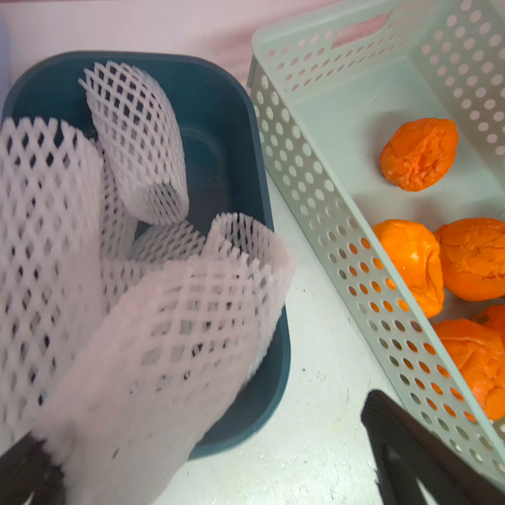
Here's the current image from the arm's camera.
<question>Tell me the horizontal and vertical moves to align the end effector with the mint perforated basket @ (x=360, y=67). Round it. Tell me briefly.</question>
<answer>0.15 m to the right and 0.11 m up.</answer>
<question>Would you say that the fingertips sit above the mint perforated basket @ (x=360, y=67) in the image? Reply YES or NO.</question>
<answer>NO.</answer>
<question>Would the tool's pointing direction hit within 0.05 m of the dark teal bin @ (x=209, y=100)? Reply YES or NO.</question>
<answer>NO</answer>
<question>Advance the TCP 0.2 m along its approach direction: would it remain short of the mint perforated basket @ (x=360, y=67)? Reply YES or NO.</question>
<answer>YES</answer>
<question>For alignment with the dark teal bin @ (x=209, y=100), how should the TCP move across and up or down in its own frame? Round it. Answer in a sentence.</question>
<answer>It's 0.01 m to the left and 0.08 m up in the gripper's frame.</answer>
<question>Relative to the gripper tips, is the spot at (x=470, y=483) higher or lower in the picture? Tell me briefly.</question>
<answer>In the picture, the spot at (x=470, y=483) appears lower than the gripper tips.</answer>
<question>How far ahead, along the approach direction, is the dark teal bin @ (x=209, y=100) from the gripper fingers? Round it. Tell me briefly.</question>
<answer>0.20 m more.</answer>
